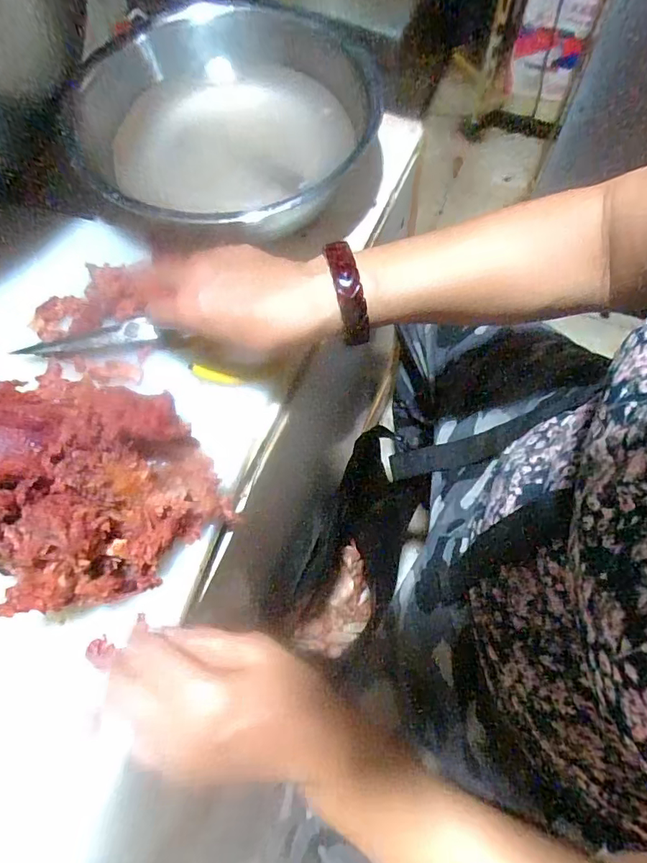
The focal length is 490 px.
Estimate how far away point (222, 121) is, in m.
0.40
